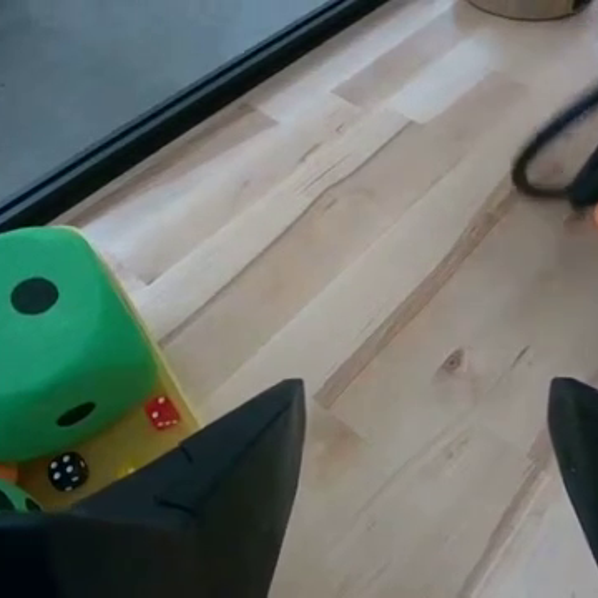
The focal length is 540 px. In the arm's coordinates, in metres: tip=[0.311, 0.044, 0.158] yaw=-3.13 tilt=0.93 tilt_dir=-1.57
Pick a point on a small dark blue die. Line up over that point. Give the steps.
Small dark blue die: at (68, 467)
Where the gripper would land: (403, 545)
Error right in the image ≈ -0.169 m
Error up in the image ≈ 0.035 m
Image right, in the arm's axes = (cos(yaw), sin(yaw)) = (cos(-3.13), sin(-3.13)) = (-1.000, -0.012)
Image up, in the arm's axes = (-sin(yaw), cos(yaw)) = (0.012, -1.000)
Move = error right · image right + error up · image up = -0.169 · (-1.000, -0.012) + 0.035 · (0.012, -1.000) = (0.169, -0.033) m
New position = tip + move = (0.311, 0.044) + (0.169, -0.033) = (0.480, 0.011) m
Length of the move = √(0.169² + (-0.033)²) = 0.172 m
Already lined up (within 0.02 m)? 0.172 ≥ 0.02, so no
